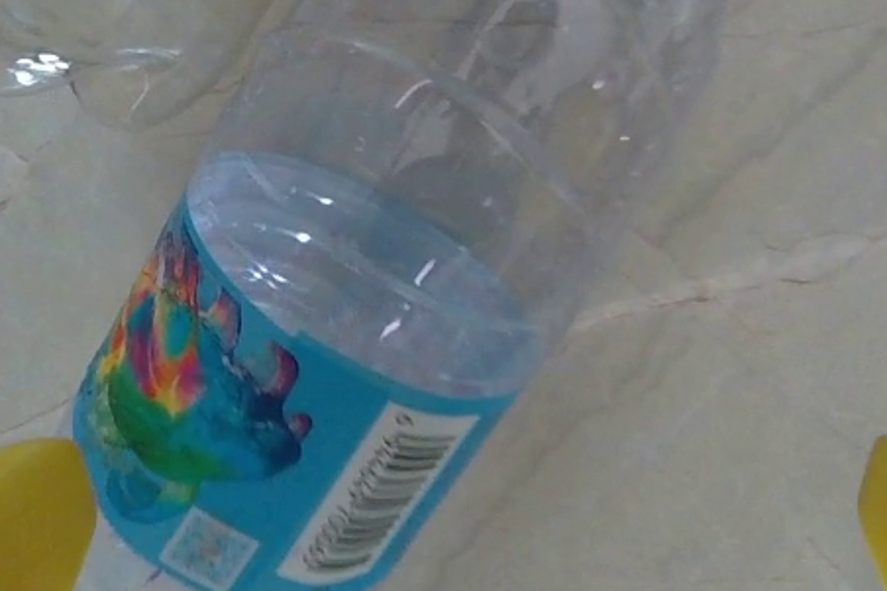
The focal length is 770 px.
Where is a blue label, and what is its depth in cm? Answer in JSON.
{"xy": [265, 468], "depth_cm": 11.4}
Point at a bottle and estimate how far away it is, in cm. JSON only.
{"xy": [430, 160], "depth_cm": 12.0}
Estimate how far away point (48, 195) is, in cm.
17.8
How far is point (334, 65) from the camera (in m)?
0.122
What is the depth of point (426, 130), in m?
0.120
